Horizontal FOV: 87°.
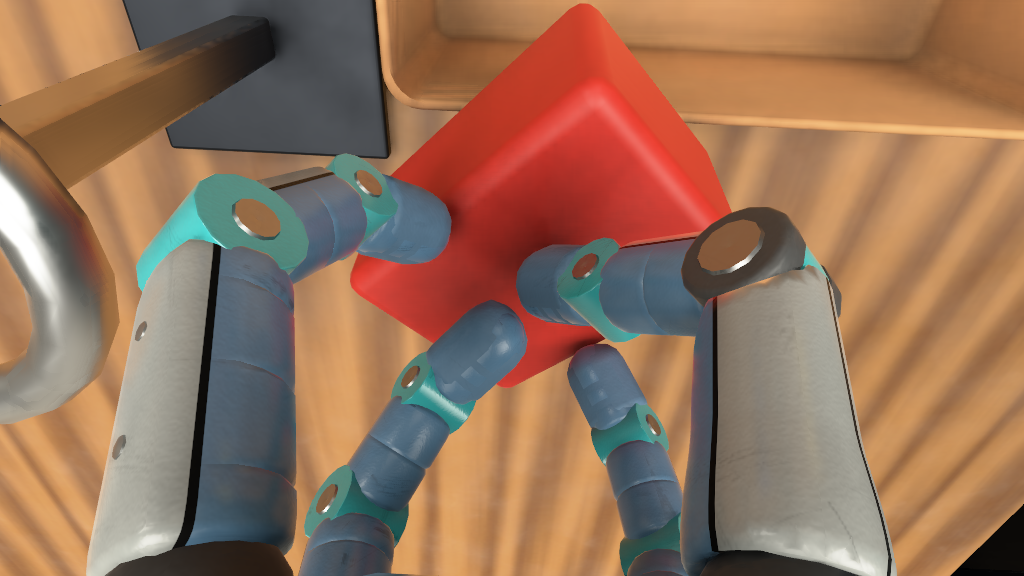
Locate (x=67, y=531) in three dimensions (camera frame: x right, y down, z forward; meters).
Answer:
(-0.375, 0.205, 0.457)

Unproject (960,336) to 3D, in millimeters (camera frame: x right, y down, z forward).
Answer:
(258, 28, 311)

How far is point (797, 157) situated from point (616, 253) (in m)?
0.206

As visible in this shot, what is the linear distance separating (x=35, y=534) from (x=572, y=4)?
1.938ft

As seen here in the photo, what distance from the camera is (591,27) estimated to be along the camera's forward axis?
116 millimetres

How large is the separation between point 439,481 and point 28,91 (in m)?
0.326

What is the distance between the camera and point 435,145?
0.144 m

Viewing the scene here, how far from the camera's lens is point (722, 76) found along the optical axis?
0.611 ft

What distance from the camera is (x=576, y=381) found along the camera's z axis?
0.446ft

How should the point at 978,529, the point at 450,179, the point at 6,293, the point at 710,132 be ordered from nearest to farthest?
1. the point at 450,179
2. the point at 710,132
3. the point at 6,293
4. the point at 978,529

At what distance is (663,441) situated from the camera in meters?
0.130

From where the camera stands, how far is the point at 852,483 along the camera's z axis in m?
0.047

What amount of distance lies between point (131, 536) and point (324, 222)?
0.046 metres

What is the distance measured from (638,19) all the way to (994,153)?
0.588 ft

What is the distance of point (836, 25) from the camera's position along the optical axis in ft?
0.708

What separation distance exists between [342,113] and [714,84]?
15.2cm

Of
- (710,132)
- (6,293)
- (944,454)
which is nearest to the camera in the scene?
(710,132)

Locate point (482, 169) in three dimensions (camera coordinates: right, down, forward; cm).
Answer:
(-0.6, -2.4, 11.0)

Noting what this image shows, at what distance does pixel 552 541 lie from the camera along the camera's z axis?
1.470 feet

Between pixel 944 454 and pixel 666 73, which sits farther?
pixel 944 454

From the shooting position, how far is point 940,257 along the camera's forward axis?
280mm

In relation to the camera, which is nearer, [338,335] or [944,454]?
[338,335]

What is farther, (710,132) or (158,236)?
(710,132)
